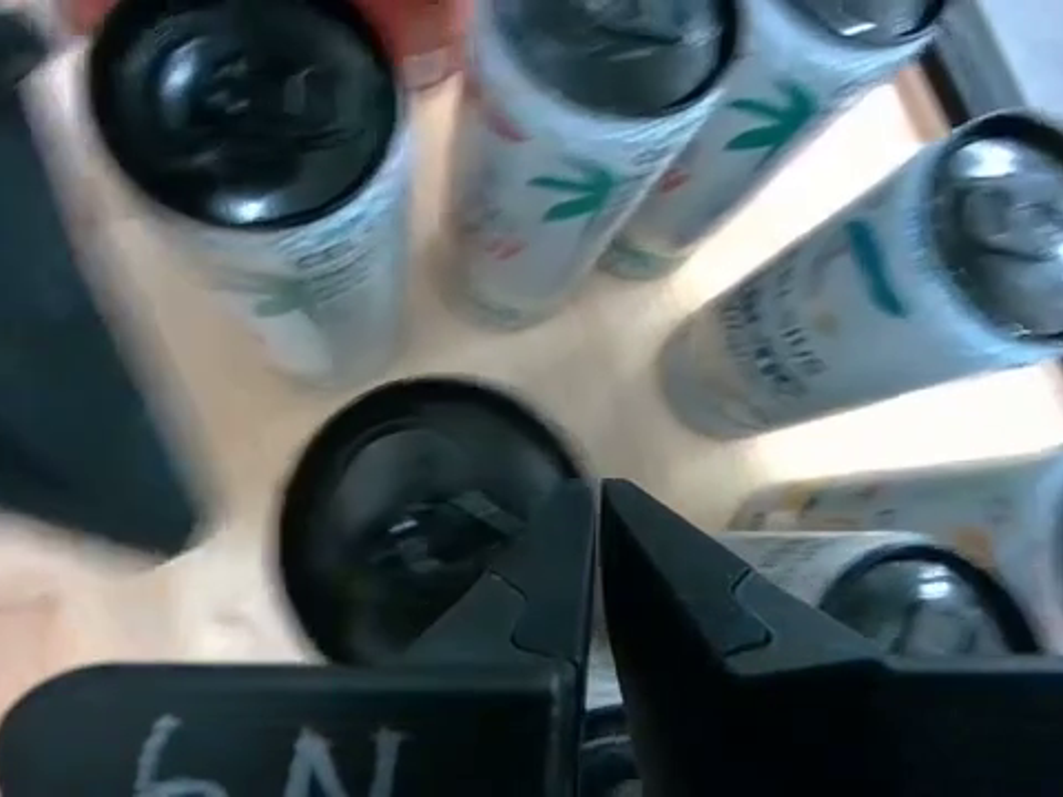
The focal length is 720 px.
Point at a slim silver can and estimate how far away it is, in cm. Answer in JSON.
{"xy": [891, 583], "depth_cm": 13.5}
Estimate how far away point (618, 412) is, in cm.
29.3
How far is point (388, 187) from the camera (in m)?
0.130
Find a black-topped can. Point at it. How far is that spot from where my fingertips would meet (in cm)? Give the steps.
Where the fingertips would meet: at (611, 517), depth ≈ 10.9 cm
Black-topped can: at (246, 91), depth ≈ 12.5 cm
Forward = object depth − fingertip depth = 12.5 − 10.9 = 1.6 cm
Right of the fingertips ≈ -6.2 cm
Down from the fingertips ≈ -7.2 cm
Distance = √(forward² + right² + down²) = √(1.6² + (-6.2)² + (-7.2)²) = 9.6 cm
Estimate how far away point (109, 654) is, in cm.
28.0
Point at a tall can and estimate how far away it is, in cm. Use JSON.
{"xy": [960, 277], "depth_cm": 14.9}
